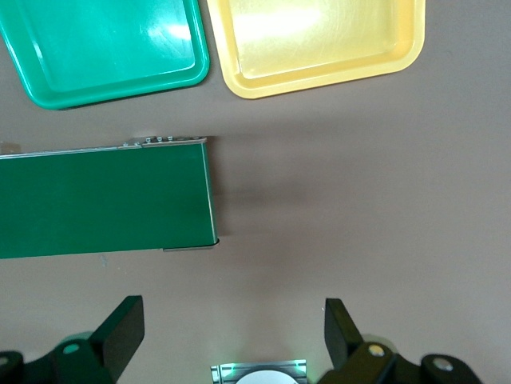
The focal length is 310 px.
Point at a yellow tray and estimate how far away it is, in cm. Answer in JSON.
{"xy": [318, 41], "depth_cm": 41.8}
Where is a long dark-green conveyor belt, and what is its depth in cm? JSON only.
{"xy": [103, 201], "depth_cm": 42.3}
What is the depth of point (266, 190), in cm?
49.6
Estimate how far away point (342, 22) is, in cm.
41.0
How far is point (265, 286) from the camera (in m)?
0.566
